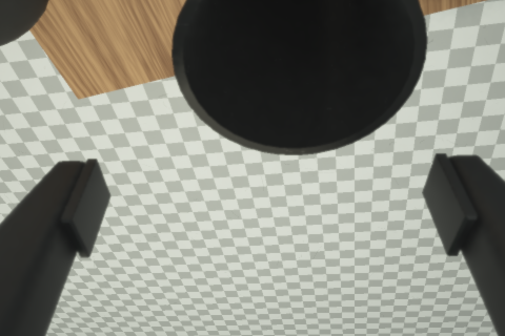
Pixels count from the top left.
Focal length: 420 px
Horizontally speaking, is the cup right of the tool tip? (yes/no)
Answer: Yes
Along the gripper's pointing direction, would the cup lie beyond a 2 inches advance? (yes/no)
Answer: Yes
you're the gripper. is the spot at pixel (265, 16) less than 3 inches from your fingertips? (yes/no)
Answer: No
